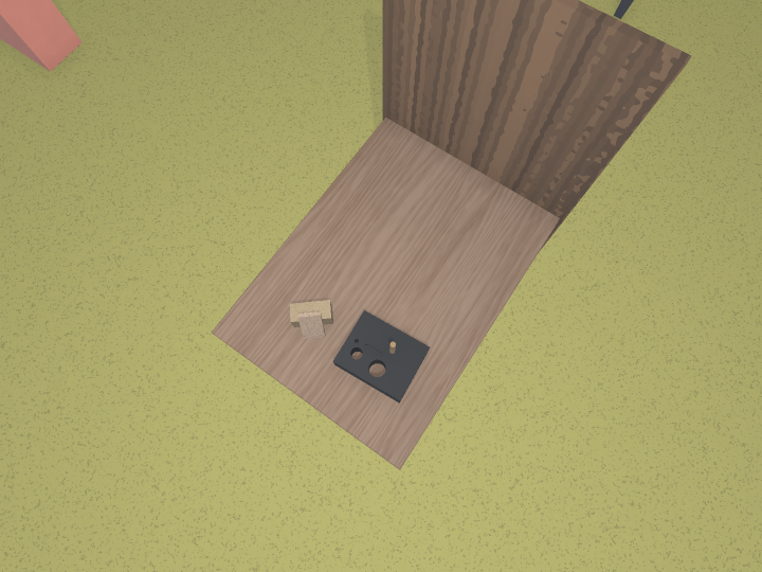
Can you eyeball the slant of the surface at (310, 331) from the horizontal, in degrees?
68 degrees
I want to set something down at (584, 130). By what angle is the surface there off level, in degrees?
90 degrees
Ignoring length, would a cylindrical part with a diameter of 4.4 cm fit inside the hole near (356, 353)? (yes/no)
no
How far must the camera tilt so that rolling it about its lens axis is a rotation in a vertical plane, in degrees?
72 degrees
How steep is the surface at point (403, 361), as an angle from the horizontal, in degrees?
0 degrees
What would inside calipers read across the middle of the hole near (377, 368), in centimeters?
3.7 cm
